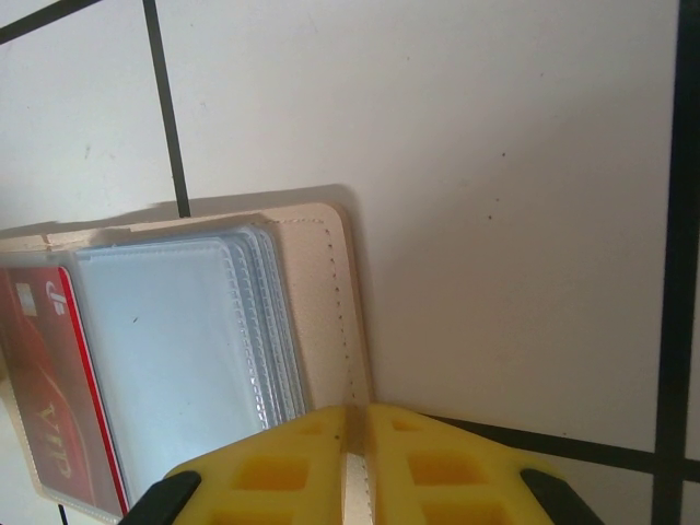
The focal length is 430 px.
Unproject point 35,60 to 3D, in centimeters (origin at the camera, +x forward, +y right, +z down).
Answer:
(11.9, -8.7, -5.7)

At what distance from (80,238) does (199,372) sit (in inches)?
2.29

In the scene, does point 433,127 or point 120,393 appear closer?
point 433,127

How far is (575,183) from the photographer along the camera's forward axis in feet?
0.216

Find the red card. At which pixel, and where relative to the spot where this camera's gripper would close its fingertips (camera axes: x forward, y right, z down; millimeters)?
(49, 405), offset (53, -105, 13)

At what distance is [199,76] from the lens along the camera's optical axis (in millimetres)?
94

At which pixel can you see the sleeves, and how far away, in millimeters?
(175, 350), 105 millimeters

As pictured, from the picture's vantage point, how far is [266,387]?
95mm

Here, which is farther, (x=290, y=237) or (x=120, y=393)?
(x=120, y=393)

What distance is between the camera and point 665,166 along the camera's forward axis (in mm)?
60

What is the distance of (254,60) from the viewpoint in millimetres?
87

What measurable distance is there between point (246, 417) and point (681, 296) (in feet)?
0.284

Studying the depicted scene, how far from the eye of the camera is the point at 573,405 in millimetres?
73

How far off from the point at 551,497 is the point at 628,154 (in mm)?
49

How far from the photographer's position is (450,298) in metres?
0.079

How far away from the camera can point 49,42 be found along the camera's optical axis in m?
0.114

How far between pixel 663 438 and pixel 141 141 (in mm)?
123

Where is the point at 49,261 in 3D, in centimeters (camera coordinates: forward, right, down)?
(12.7, -8.9, -0.2)

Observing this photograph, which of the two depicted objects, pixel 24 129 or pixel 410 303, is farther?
pixel 24 129
